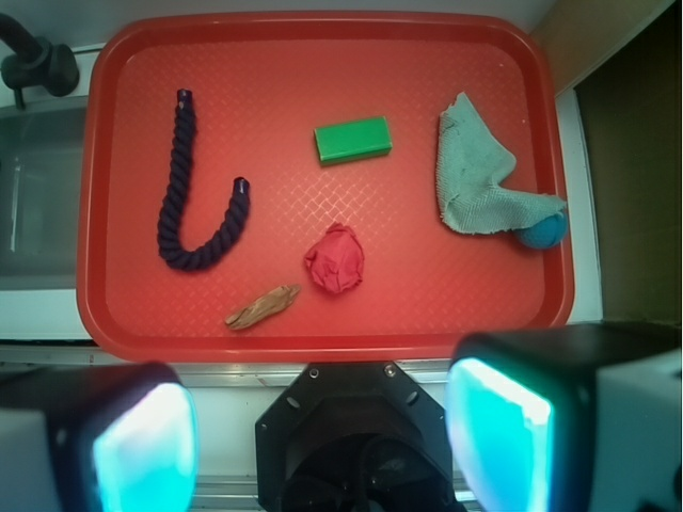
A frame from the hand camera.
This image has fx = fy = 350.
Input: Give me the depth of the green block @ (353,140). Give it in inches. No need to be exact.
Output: Approximately 11 inches.
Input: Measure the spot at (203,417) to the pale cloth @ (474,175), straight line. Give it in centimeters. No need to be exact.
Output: Approximately 30 centimeters.
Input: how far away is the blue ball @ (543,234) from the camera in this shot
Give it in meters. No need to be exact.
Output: Approximately 0.28 meters.
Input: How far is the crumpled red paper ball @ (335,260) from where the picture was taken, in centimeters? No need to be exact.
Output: Approximately 26 centimeters.
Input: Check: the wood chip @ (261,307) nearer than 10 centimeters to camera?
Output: Nope.
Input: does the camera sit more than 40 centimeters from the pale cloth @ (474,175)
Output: Nope.
